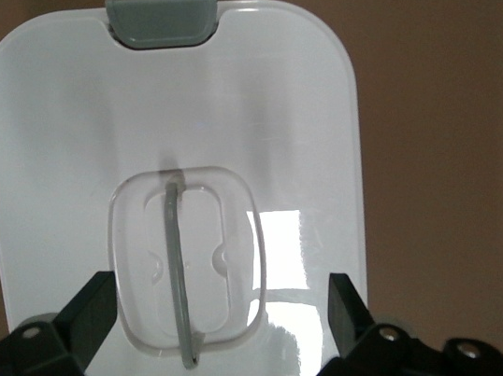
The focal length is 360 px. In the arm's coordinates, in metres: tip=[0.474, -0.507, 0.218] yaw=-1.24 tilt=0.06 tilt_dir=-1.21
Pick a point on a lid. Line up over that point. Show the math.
Lid: at (193, 171)
Where the gripper would land: (222, 244)
Offset right in the image: about -0.016 m
Offset up in the image: about 0.048 m
Image right, in the arm's axes = (cos(yaw), sin(yaw)) = (cos(-1.24), sin(-1.24)) = (0.325, -0.946)
Image up, in the arm's axes = (-sin(yaw), cos(yaw)) = (0.946, 0.325)
Move = offset right * image right + offset up * image up = -0.016 * (0.325, -0.946) + 0.048 * (0.946, 0.325) = (0.040, 0.031) m
Target = tip + move = (0.474, -0.507) + (0.040, 0.031) = (0.514, -0.476) m
Distance to move = sqrt(0.040^2 + 0.031^2) = 0.051 m
Already lined up (within 0.02 m)? 0.051 >= 0.02, so no
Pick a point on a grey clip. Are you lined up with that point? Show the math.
Grey clip: at (182, 20)
Where the gripper would land: (222, 244)
Offset right in the image: about -0.020 m
Offset up in the image: about 0.137 m
Image right, in the arm's axes = (cos(yaw), sin(yaw)) = (cos(-1.24), sin(-1.24)) = (0.325, -0.946)
Image up, in the arm's axes = (-sin(yaw), cos(yaw)) = (0.946, 0.325)
Move = offset right * image right + offset up * image up = -0.020 * (0.325, -0.946) + 0.137 * (0.946, 0.325) = (0.123, 0.063) m
Target = tip + move = (0.474, -0.507) + (0.123, 0.063) = (0.597, -0.444) m
Distance to move = sqrt(0.123^2 + 0.063^2) = 0.138 m
Lined up (within 0.02 m)? 0.138 >= 0.02, so no
